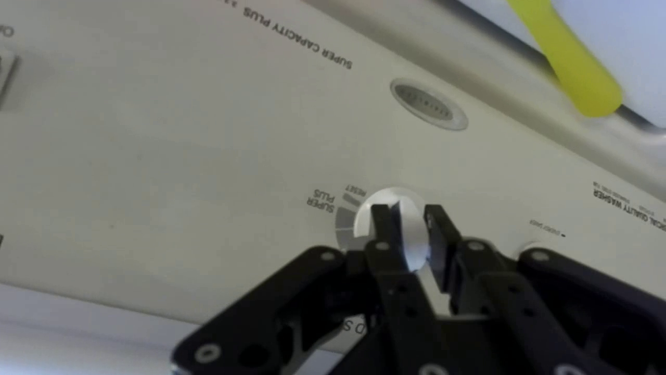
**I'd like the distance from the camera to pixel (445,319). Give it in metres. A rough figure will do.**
~0.10 m.

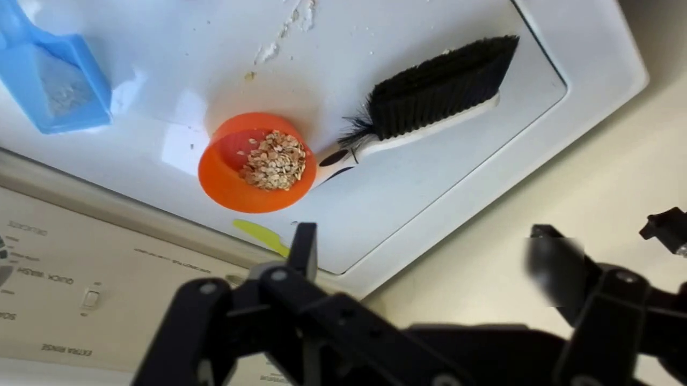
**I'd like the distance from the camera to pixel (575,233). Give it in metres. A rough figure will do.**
~0.59 m.

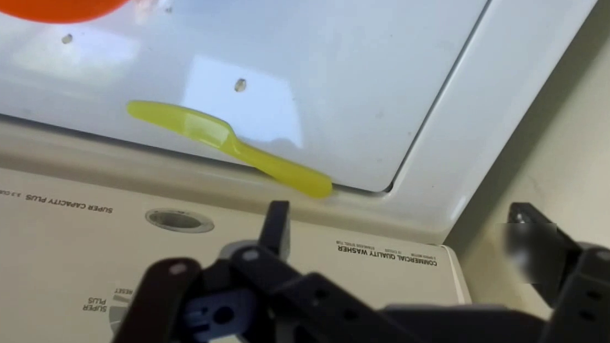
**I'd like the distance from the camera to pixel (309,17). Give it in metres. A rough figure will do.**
~0.28 m.

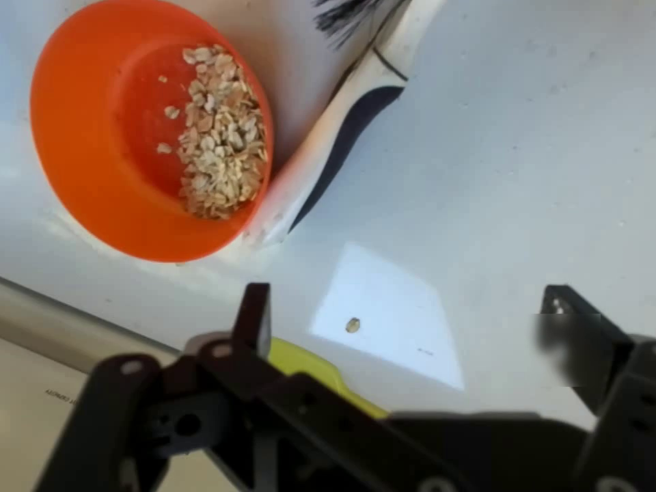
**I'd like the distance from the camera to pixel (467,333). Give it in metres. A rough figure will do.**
~0.29 m.

